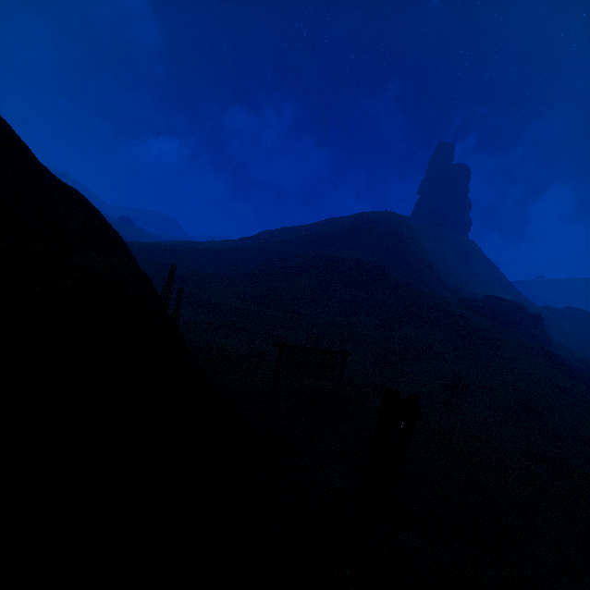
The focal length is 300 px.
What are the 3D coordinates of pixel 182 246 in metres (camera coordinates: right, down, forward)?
(-18.45, -7.98, 48.56)

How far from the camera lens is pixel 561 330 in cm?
5448

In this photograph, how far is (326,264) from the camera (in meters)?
37.7

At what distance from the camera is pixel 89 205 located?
1033 cm

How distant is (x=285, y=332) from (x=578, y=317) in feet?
237

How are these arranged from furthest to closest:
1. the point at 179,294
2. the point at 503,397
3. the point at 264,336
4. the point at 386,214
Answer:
the point at 386,214, the point at 264,336, the point at 503,397, the point at 179,294

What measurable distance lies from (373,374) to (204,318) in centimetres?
1539

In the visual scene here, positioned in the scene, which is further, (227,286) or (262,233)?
(262,233)

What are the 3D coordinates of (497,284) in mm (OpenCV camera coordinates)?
(50698, -2679, 73949)

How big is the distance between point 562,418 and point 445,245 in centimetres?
5997

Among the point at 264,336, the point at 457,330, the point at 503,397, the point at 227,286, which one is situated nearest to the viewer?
the point at 503,397

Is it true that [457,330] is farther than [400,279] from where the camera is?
No

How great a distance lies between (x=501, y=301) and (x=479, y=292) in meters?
14.9

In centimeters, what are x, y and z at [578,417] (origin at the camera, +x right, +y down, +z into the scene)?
(1632, 705, 1705)

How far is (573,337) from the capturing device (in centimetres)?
5433

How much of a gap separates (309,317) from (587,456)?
827 inches

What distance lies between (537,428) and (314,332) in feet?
53.0

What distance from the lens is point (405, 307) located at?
105ft

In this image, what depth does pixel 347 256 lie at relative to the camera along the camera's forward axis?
3988 cm

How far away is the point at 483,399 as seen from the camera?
18052mm

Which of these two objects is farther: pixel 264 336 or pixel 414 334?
pixel 414 334

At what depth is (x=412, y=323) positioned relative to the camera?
2985 centimetres

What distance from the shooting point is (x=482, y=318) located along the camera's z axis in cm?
3260
